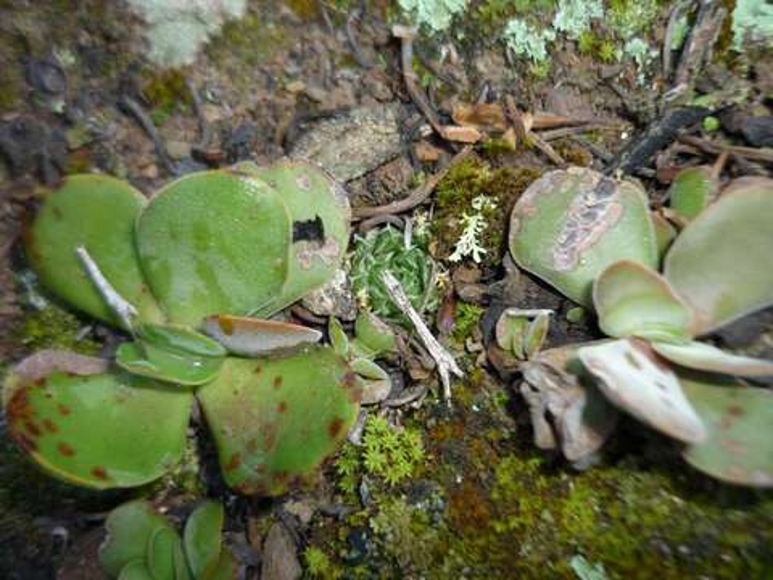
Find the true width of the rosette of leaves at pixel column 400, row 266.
Something like 3.1 centimetres.
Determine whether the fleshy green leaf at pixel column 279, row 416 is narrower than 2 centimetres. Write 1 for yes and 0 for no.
0
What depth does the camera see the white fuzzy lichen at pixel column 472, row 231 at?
25.2 centimetres.
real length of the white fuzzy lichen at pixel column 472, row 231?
That's around 2.0 centimetres.
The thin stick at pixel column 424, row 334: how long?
Approximately 4.2 centimetres.
